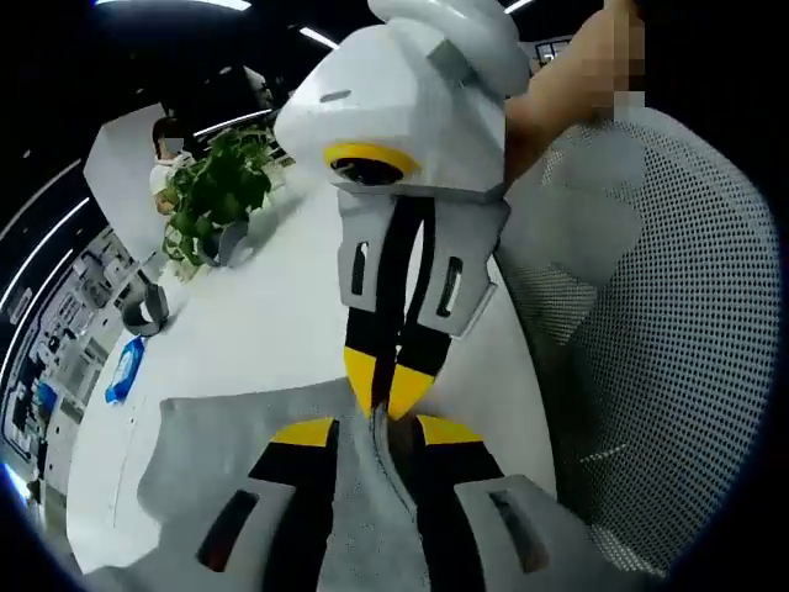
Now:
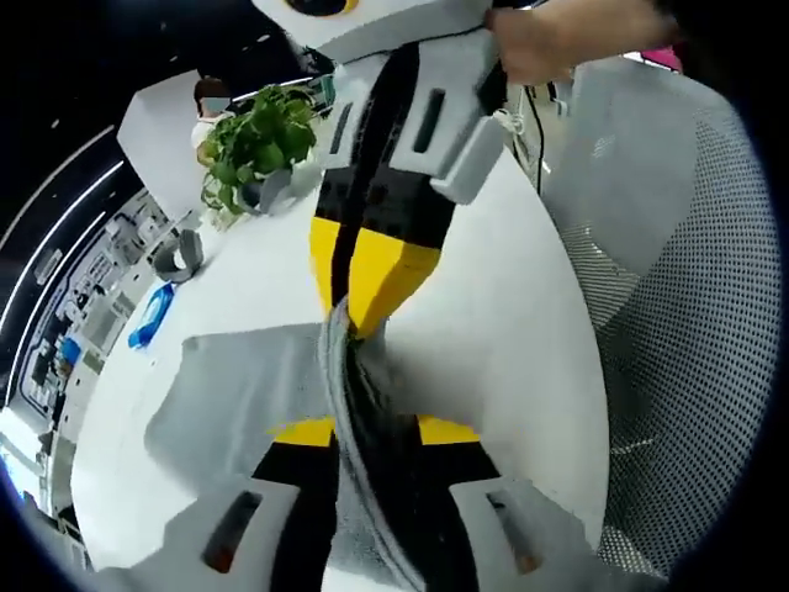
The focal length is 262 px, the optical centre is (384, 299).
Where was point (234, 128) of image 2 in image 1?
[192, 178]
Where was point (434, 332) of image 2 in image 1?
hidden
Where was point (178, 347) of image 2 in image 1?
[155, 407]
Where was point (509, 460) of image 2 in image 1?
hidden
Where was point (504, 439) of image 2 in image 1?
hidden
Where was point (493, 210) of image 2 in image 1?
hidden
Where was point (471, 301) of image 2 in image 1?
hidden
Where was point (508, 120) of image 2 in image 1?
hidden
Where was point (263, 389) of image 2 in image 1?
[243, 450]
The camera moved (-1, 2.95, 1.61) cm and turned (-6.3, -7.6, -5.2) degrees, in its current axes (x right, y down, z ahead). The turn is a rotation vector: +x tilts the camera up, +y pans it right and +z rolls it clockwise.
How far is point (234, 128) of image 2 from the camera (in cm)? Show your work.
In image 1: (192, 178)
Lens distortion: too large to triangulate
Depth: about 43.9 cm
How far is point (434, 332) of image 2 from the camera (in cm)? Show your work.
In image 1: hidden, so can't triangulate
Depth: about 19.0 cm
